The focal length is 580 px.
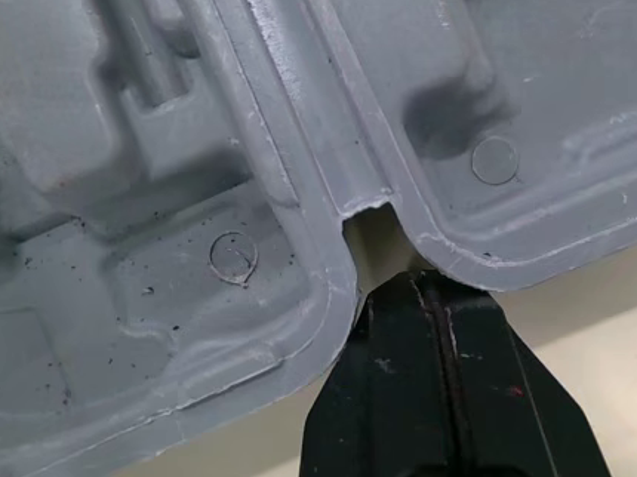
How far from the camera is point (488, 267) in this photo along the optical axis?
0.251 ft

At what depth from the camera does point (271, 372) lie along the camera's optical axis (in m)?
0.08

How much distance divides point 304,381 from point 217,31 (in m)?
0.05

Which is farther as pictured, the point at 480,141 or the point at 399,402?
the point at 480,141

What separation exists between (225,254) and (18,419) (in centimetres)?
4.5

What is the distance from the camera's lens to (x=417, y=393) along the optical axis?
63 millimetres

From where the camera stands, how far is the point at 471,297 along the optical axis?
0.08m

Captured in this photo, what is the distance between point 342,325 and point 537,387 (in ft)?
0.09

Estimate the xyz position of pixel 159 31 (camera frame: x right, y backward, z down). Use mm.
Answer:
(-24, -92, -32)

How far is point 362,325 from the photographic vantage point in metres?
0.08

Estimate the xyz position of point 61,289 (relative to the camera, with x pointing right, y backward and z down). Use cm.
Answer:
(-4.4, -10.5, 0.9)

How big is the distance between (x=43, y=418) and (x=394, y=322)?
6.4 centimetres

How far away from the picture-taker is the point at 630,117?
0.09 metres

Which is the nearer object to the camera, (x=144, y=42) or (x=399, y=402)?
(x=399, y=402)

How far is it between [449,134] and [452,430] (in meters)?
0.05

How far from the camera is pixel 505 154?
93 millimetres

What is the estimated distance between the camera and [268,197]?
0.273 feet

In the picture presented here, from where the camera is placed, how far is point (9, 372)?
104 millimetres

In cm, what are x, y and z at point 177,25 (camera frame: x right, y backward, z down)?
(-2.1, -9.0, -3.2)

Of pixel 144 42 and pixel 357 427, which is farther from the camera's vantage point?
pixel 144 42
